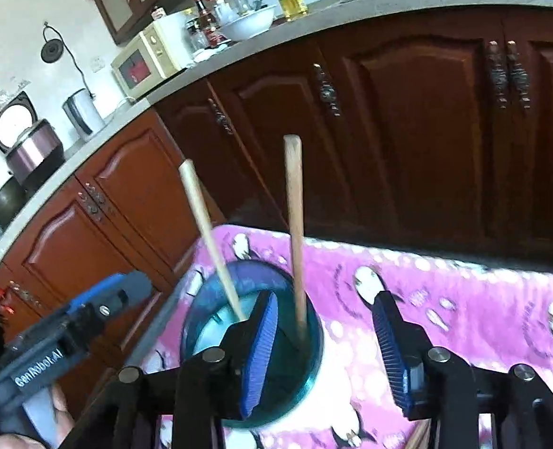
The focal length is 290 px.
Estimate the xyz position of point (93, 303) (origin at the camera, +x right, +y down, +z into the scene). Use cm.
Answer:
(-10.8, 4.4, 14.1)

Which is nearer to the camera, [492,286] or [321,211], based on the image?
[492,286]

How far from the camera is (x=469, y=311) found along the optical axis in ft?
0.66

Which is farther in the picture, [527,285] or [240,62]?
[240,62]

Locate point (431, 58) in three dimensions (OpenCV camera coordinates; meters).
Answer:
(0.292, -0.331, 0.447)

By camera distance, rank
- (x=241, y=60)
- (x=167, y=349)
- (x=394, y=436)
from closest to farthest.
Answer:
(x=394, y=436) < (x=167, y=349) < (x=241, y=60)

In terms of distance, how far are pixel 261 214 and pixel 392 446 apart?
42.45 inches

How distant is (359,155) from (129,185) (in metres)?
0.85

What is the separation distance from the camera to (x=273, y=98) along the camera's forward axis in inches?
29.34

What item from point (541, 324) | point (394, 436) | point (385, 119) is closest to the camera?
point (541, 324)

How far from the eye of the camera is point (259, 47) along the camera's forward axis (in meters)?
0.62

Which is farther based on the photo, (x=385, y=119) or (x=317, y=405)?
(x=385, y=119)

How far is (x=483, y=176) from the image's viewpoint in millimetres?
558

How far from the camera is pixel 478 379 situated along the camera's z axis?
0.203 ft

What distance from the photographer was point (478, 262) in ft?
2.45

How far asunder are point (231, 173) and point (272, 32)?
61.6 centimetres

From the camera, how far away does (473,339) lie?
0.20 meters

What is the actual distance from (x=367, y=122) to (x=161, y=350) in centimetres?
63.8

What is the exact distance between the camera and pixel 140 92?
4.244 feet

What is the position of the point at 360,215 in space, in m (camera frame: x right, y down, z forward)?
(0.266, -0.030, 0.905)

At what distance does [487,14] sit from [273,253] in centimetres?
54.9

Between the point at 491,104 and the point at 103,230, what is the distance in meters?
1.24

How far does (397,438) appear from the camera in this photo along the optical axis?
0.18 meters
